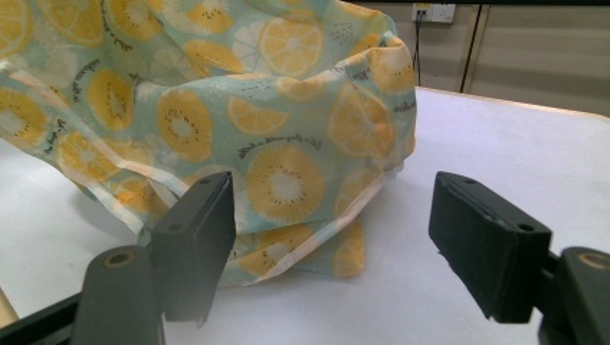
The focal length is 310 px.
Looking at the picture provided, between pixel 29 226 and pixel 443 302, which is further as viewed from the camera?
pixel 29 226

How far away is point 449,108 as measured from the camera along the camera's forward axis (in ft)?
1.36

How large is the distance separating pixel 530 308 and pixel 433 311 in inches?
5.30

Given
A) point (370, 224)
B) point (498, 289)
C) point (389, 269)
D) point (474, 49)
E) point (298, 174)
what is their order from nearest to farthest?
point (498, 289) → point (298, 174) → point (389, 269) → point (370, 224) → point (474, 49)

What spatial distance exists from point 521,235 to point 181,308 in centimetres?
7.6

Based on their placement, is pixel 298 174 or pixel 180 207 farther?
pixel 298 174

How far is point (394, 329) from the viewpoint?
0.18 m

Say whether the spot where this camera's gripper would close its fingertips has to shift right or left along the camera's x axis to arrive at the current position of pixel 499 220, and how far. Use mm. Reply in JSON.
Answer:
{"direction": "right", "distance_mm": 36}

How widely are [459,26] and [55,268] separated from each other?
1562 mm

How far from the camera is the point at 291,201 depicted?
0.18 metres

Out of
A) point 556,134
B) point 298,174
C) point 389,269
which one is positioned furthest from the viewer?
point 556,134

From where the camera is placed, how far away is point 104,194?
19.5 centimetres

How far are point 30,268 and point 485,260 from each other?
0.32 metres

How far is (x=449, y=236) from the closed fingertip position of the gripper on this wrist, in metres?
0.04

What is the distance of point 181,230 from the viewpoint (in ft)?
0.22

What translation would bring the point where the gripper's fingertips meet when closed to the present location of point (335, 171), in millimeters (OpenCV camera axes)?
(9, -7, 69)

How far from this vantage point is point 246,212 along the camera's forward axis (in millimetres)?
188

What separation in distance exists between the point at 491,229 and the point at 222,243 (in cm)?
6.7

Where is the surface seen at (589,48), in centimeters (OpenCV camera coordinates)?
(107.8, -47.0, 117.9)

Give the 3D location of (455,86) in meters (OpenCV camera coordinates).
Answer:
(0.714, -0.403, 1.473)

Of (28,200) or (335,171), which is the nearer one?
(335,171)

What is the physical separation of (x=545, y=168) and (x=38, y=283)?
0.44 metres

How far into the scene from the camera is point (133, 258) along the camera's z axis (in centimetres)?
6.3

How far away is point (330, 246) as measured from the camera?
0.22 meters

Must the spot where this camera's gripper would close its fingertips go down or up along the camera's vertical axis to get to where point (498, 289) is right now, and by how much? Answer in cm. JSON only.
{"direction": "down", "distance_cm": 2.0}

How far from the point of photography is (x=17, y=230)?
28.0cm

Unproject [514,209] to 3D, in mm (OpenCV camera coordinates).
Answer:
(52, 9, 76)
